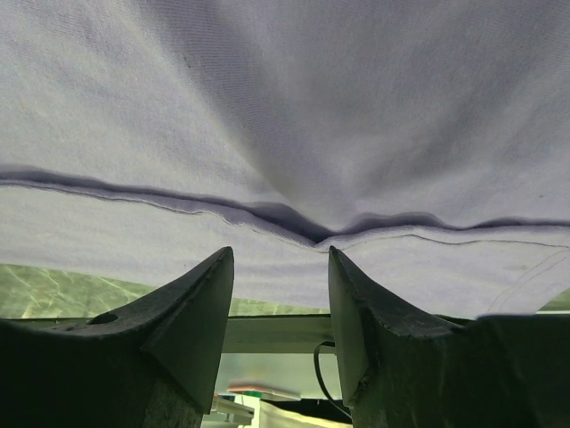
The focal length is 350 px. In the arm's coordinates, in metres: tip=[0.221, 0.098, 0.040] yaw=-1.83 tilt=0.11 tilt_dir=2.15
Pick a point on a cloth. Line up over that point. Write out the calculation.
Cloth: at (394, 133)
Going straight down, the gripper lands at: (286, 200)
Offset right in the image ~ 0.041 m
Offset up in the image ~ 0.045 m
Image right, in the arm's axes = (cos(yaw), sin(yaw)) = (cos(-1.83), sin(-1.83)) = (-0.256, -0.967)
Image up, in the arm's axes = (-sin(yaw), cos(yaw)) = (0.967, -0.256)
Move = offset right * image right + offset up * image up = 0.041 * (-0.256, -0.967) + 0.045 * (0.967, -0.256) = (0.033, -0.051) m
Goal = tip + move = (0.221, 0.098) + (0.033, -0.051) = (0.254, 0.047) m
Distance to move = sqrt(0.033**2 + (-0.051)**2) = 0.061 m
Lined up before the move (within 0.02 m)? 0.061 >= 0.02, so no
